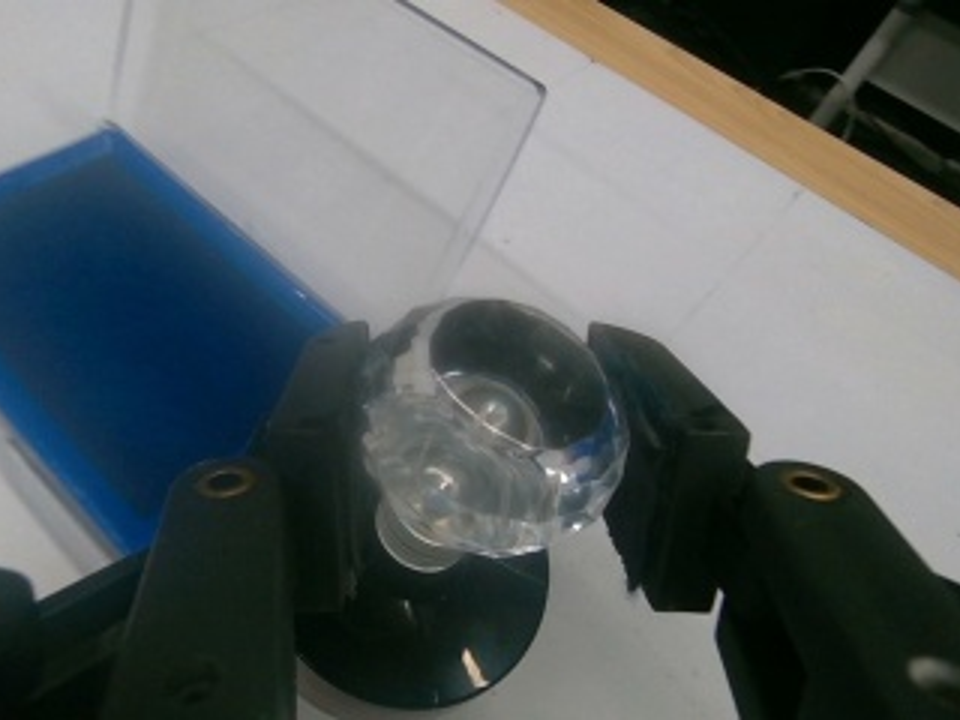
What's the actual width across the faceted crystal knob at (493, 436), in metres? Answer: I'd put it at 0.035 metres.
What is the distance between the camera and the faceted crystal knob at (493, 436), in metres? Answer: 0.084 metres.
